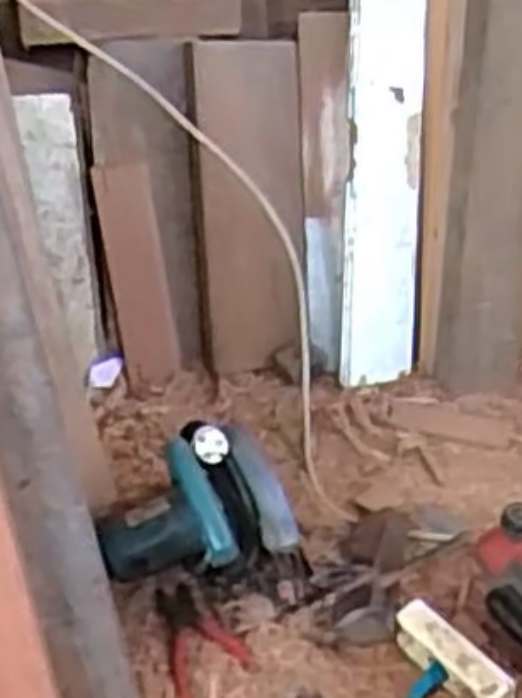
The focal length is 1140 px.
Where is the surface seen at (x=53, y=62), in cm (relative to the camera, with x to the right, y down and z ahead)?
(-27.9, -38.7, 153.7)

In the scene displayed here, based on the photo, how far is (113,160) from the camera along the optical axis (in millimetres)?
1609

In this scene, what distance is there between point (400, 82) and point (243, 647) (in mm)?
787

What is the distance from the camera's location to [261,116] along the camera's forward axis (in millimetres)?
1619

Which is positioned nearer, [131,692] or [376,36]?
[131,692]

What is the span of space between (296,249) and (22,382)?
0.693m

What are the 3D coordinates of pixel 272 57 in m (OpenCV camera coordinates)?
(0.017, -0.413, 1.592)

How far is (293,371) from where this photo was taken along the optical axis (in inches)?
66.98

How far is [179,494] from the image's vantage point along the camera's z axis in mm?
1354

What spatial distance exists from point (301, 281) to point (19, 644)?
2.326 ft

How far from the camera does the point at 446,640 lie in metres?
1.288

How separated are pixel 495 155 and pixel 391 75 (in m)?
0.196

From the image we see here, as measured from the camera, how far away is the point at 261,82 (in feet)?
5.231

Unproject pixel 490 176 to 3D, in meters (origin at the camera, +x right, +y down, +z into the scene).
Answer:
(0.314, -0.236, 1.528)

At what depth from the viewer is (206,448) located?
1322mm

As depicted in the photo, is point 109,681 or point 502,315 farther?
point 502,315

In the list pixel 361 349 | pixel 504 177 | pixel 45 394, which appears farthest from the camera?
pixel 361 349

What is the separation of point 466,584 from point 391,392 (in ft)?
1.135

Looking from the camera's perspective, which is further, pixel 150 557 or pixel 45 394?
pixel 150 557

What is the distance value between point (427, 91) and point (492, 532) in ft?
2.068

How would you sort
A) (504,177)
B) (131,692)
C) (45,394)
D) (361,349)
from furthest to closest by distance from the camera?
(361,349) > (504,177) > (131,692) > (45,394)

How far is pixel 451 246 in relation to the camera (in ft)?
5.247

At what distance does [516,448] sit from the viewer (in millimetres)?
1565
